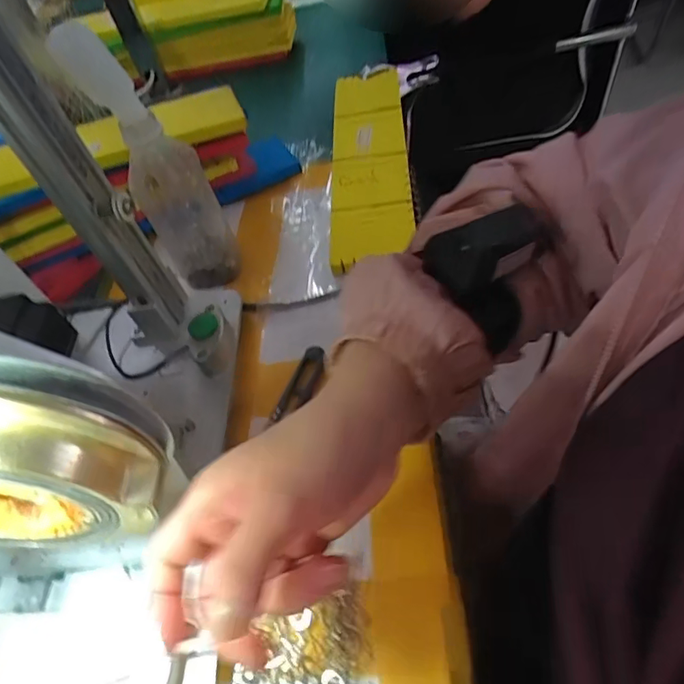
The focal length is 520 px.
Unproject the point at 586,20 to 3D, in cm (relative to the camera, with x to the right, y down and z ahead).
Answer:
(51.5, -67.9, 108.8)

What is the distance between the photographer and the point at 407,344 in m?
0.244

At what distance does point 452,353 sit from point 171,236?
1.011ft

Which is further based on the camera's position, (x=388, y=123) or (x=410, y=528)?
(x=388, y=123)

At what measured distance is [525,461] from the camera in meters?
0.362

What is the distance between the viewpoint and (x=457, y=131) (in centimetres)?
108.0

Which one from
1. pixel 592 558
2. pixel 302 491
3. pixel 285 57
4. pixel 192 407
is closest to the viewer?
pixel 302 491

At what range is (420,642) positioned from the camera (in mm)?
286

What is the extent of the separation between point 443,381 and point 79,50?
32.7 cm

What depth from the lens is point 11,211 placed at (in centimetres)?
46.5

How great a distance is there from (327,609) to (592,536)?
0.506 ft

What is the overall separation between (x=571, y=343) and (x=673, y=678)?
0.150 meters

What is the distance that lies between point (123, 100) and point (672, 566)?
16.99 inches

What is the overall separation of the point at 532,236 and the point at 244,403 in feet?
0.778

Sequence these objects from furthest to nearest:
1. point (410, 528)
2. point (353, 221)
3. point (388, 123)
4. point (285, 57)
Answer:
point (285, 57)
point (388, 123)
point (353, 221)
point (410, 528)

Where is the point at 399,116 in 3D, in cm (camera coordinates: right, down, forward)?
(6.1, -24.2, 55.4)

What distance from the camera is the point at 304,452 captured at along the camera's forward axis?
20.4cm

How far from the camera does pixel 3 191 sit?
46.2cm

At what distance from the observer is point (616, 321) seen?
0.255m

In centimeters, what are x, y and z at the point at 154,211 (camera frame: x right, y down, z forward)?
(-16.0, -11.1, 44.0)

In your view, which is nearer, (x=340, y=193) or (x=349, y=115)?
(x=340, y=193)

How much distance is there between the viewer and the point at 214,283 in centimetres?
49.2
